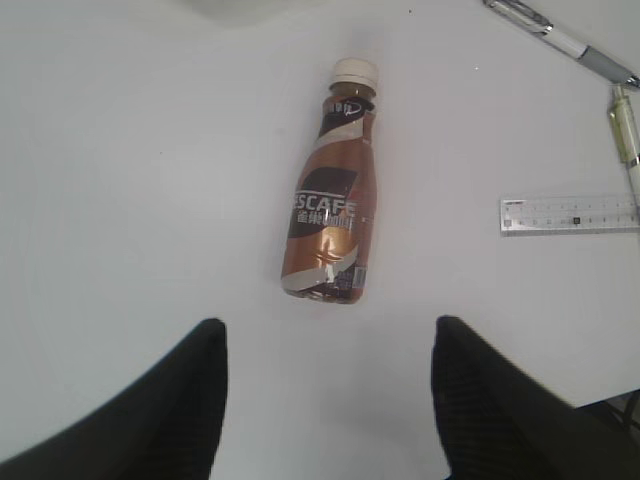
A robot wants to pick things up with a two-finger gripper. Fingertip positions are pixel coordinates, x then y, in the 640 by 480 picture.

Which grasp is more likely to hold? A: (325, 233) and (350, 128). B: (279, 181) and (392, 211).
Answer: B

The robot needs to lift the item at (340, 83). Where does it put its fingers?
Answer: [[284, 172], [391, 189]]

